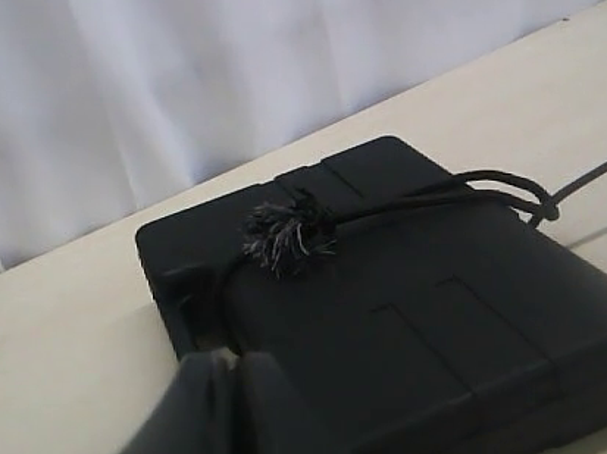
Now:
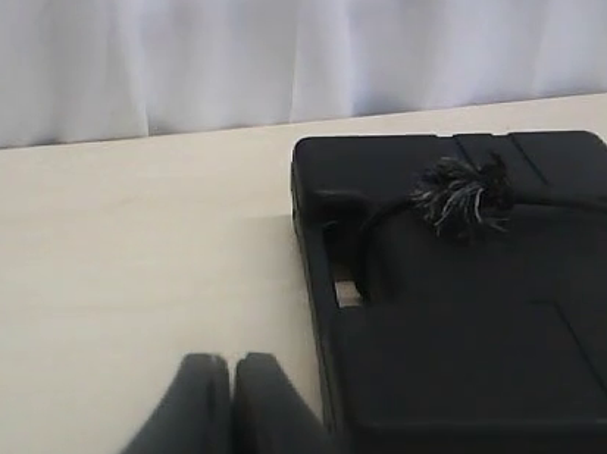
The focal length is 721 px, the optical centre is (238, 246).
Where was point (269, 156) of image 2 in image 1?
[124, 249]
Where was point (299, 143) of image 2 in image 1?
[137, 233]
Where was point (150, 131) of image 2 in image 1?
[5, 265]
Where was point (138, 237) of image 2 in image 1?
[14, 375]
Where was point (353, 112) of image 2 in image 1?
[193, 182]
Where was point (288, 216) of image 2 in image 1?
[152, 304]
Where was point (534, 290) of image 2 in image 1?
[373, 299]
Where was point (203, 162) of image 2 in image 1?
[62, 277]
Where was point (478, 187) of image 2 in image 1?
[296, 223]
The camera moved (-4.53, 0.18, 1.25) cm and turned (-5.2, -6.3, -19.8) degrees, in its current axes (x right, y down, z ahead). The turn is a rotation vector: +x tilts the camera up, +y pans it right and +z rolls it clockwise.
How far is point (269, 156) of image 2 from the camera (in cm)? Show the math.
Match in image 1: (124, 249)
Lens distortion: small
Corrected for the turn = (124, 249) rotated by (5.2, 6.3, 19.8) degrees = (219, 160)
Disparity in x = 219 − 269 = -50 px
Pixels from centre = 219 − 238 = -19 px
Depth = (focal length × move right − pixels from centre × move ahead) / disparity = (721 × (-4.53) − (-19) × 1.25) / (-50) = (-3266.13 − (-23.75)) / (-50) = -3242.38 / (-50) = 64.8 cm
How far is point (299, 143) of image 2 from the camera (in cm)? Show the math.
Match in image 1: (137, 233)
Lens distortion: small
Corrected for the turn = (137, 233) rotated by (5.2, 6.3, 19.8) degrees = (237, 149)
Disparity in x = 237 − 299 = -62 px
Pixels from centre = 237 − 238 = -1 px
Depth = (focal length × move right − pixels from centre × move ahead) / disparity = (721 × (-4.53) − (-1) × 1.25) / (-62) = (-3266.13 − (-1.25)) / (-62) = -3264.88 / (-62) = 52.7 cm
